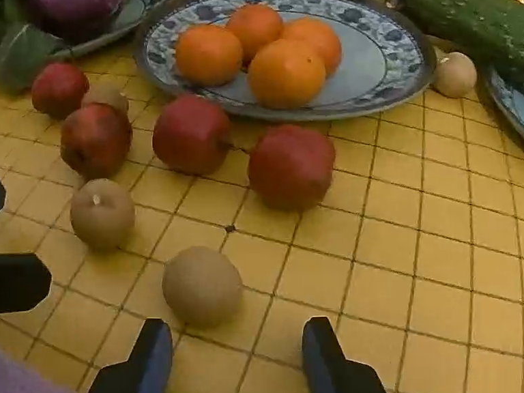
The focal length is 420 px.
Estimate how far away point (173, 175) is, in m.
0.177
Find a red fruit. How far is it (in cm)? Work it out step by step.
Pixel: (190, 140)
Edge pixels: (176, 170), (209, 100)
Size in the image = sqrt((209 - 176)^2 + (170 - 100)^2) = 77 px
Actual size: about 3.1 cm
Distance = focal length * actual size / size in the image = 420 * 3.1 / 77 = 16.9 cm
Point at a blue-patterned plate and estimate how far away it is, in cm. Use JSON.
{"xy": [387, 60], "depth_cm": 22.6}
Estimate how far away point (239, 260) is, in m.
0.149
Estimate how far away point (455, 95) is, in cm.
20.7
